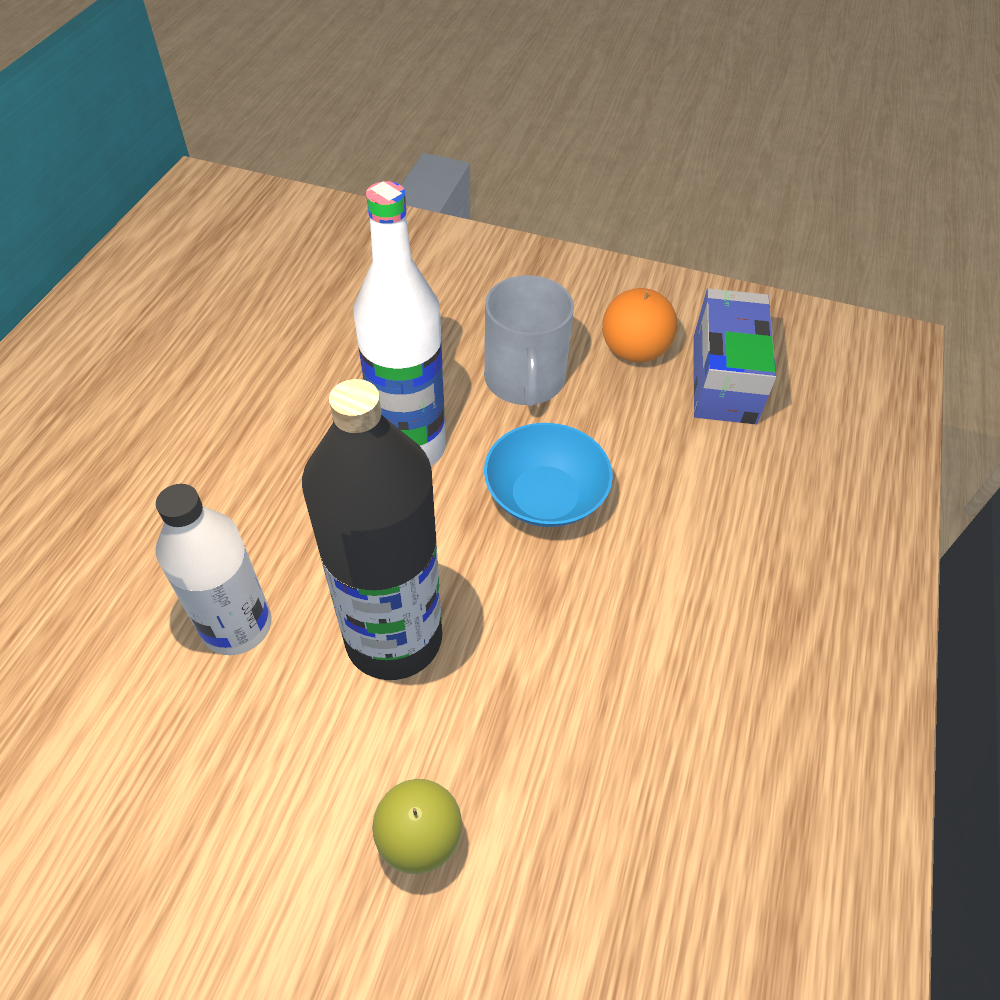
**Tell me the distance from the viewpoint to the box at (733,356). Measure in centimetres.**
88.0 cm

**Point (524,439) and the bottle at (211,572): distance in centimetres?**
35.2 cm

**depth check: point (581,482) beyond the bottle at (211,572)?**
Yes

